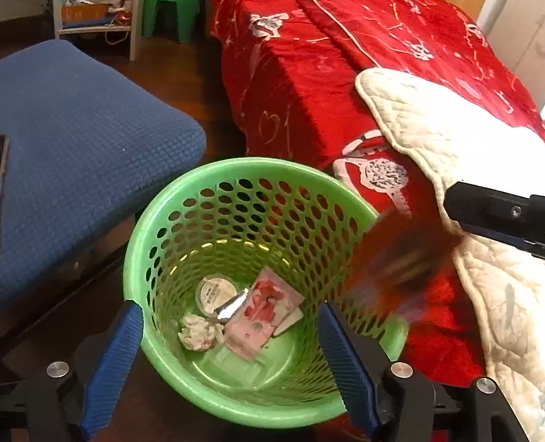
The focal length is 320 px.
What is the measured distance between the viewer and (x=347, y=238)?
36.3 cm

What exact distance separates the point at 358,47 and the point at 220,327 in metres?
0.56

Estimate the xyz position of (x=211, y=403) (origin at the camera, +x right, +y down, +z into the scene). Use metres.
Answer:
(-0.039, 0.128, 0.192)

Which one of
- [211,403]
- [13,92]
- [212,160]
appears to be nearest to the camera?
[211,403]

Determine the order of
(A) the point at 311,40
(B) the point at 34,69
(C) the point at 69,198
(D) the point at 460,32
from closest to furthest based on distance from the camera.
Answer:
(C) the point at 69,198 → (B) the point at 34,69 → (A) the point at 311,40 → (D) the point at 460,32

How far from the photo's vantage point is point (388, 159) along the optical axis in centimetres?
39.7

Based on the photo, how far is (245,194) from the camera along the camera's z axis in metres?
0.37

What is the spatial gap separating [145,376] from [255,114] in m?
0.61

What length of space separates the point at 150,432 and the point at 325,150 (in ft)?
1.96

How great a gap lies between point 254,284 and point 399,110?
0.34 meters

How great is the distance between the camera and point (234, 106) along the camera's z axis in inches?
32.46

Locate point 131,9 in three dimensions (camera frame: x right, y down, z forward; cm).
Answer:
(-54.5, -88.2, 99.3)

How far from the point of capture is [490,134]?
0.46 meters

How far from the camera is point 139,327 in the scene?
10.6 cm

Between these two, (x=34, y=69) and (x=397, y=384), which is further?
(x=34, y=69)

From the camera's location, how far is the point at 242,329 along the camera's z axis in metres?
0.44

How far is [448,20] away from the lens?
4.125 feet

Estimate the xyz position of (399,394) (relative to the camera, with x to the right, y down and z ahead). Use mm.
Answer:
(34, 44, 68)

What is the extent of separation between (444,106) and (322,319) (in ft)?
1.55

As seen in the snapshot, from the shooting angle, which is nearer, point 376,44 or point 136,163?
point 136,163

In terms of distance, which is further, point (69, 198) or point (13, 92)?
point (13, 92)

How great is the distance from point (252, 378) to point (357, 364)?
393 millimetres

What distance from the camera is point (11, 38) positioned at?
1.06 metres
